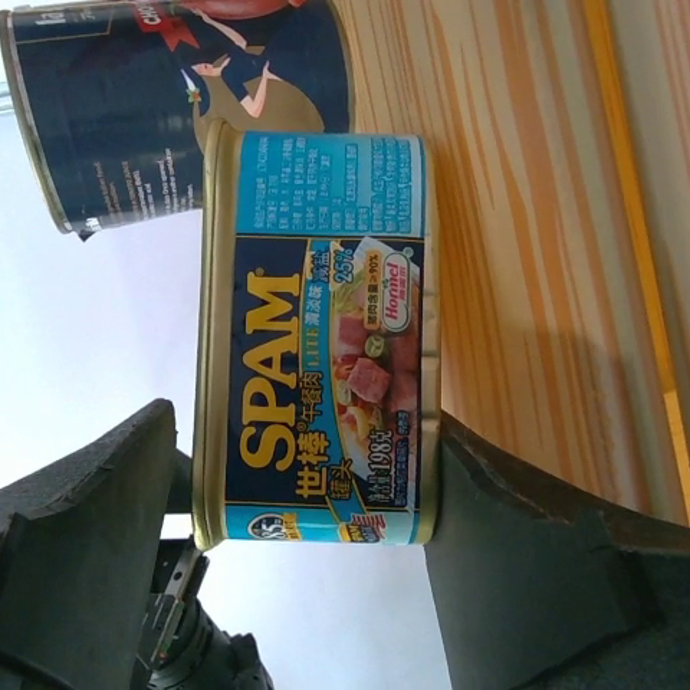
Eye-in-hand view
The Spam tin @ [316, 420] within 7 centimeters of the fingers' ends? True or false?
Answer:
true
